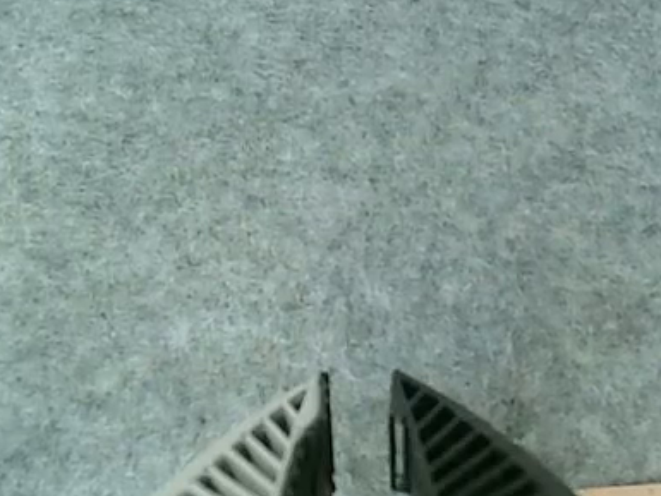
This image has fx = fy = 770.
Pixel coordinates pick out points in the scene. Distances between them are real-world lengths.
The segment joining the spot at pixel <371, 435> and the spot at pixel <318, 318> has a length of 4 cm.
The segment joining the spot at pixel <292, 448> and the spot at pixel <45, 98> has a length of 19 cm.
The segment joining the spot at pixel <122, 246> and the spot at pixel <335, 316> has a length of 7 cm.
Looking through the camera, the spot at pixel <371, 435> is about 21 cm away.
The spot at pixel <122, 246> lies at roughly 24 cm from the camera.
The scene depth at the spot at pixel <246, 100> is 26 cm.
